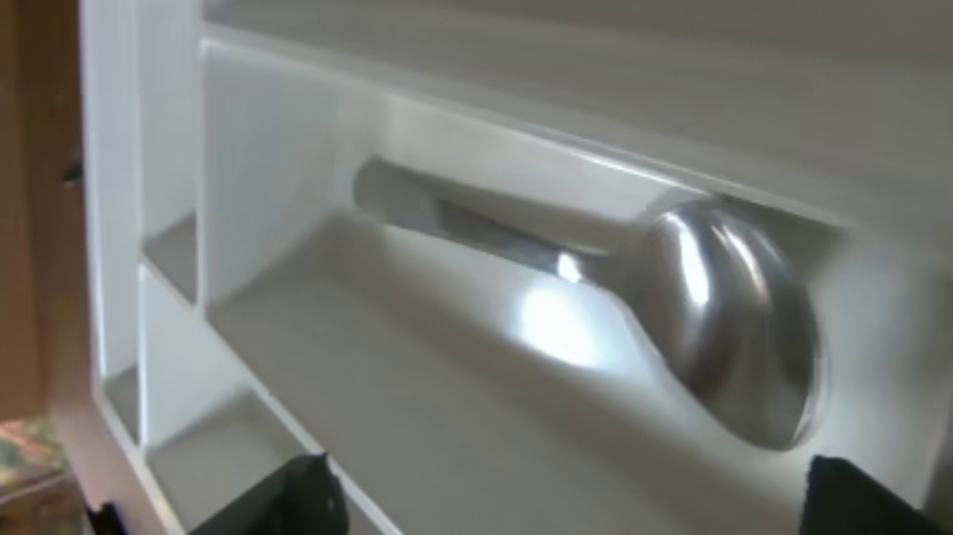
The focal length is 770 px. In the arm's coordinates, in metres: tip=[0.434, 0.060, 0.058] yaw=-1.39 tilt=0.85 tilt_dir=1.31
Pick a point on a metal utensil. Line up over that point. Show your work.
Metal utensil: at (704, 283)
Going straight down, the gripper lands at: (825, 380)
Offset right in the image ~ -0.024 m
Offset up in the image ~ 0.015 m
Image right, in the arm's axes = (cos(yaw), sin(yaw)) = (cos(-1.39), sin(-1.39)) = (0.180, -0.984)
Image up, in the arm's axes = (-sin(yaw), cos(yaw)) = (0.984, 0.180)
Move = offset right * image right + offset up * image up = -0.024 * (0.180, -0.984) + 0.015 * (0.984, 0.180) = (0.010, 0.026) m
Target = tip + move = (0.434, 0.060) + (0.010, 0.026) = (0.444, 0.086) m
Distance to move = sqrt(0.010**2 + 0.026**2) = 0.028 m
Lined up before moving (within 0.02 m)? 0.028 >= 0.02, so no
